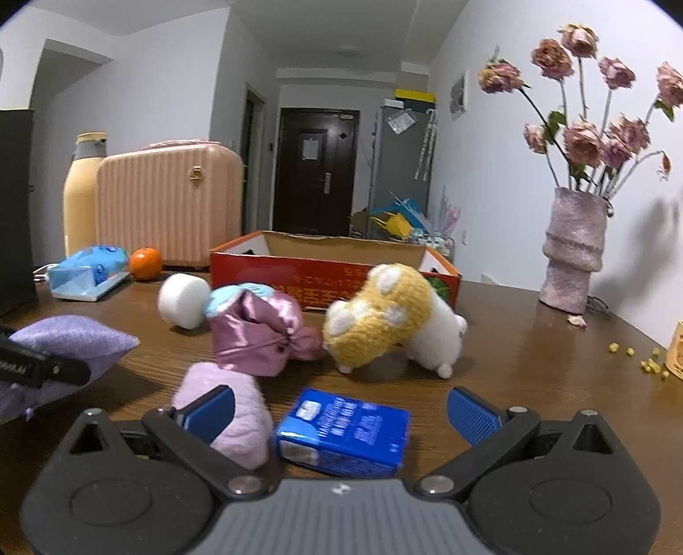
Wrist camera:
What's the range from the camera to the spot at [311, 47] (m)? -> 3.277 metres
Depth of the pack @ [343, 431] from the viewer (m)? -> 0.174 metres
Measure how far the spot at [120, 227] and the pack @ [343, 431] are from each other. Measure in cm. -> 60.2 centimetres
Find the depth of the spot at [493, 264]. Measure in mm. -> 1432 millimetres
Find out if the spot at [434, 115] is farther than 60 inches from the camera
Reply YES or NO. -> YES
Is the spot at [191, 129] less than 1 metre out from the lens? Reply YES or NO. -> NO
